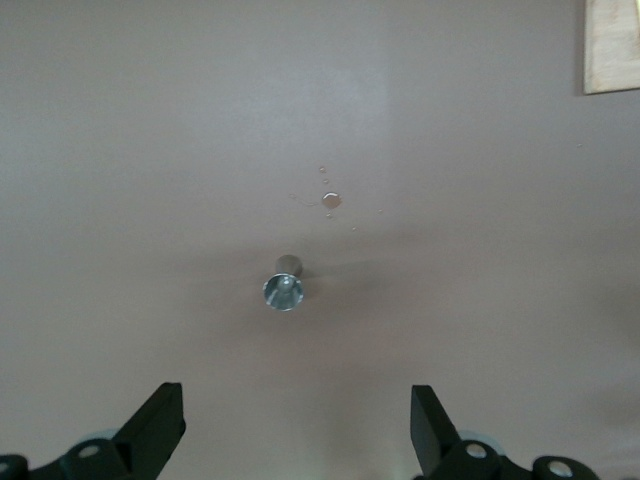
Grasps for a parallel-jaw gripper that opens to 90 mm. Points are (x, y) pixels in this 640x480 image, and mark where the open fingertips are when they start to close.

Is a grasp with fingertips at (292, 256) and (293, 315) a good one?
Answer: Yes

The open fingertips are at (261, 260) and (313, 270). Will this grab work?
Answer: No

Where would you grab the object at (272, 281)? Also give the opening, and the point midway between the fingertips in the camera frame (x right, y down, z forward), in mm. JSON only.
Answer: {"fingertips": [[257, 282], [310, 290]], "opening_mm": 69, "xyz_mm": [-51, 56, 508]}

